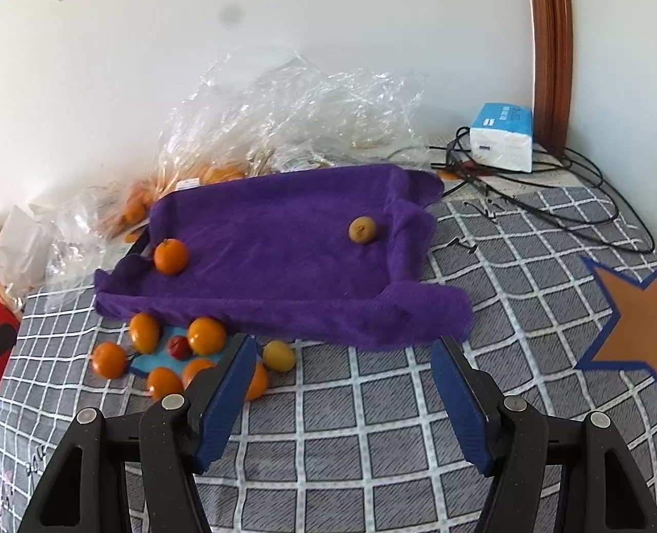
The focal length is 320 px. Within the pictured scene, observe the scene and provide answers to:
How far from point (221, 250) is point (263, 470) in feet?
0.811

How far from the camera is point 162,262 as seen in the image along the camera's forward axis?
0.325 m

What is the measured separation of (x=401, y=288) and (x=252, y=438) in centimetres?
15.4

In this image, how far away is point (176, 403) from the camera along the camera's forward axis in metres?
0.072

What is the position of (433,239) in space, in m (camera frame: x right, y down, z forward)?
(0.104, -0.027, 0.302)

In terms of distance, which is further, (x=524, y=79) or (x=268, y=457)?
(x=524, y=79)

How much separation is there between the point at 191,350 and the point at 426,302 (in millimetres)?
204

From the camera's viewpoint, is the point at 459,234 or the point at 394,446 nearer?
the point at 394,446

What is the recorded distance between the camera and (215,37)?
380 mm

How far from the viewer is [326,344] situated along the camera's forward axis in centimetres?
24.6

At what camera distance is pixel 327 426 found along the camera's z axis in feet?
0.653

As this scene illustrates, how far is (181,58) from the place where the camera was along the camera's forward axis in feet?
1.300

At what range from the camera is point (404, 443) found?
0.589ft

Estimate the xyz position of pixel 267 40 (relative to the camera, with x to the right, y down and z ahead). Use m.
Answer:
(-0.099, -0.349, 0.392)

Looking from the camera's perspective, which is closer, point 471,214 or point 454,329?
point 454,329

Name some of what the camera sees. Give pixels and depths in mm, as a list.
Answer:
- checked tablecloth (363, 422): 196 mm
- small yellowish fruit (363, 230): 298 mm

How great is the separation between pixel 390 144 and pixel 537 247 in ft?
0.846

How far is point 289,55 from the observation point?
409 millimetres
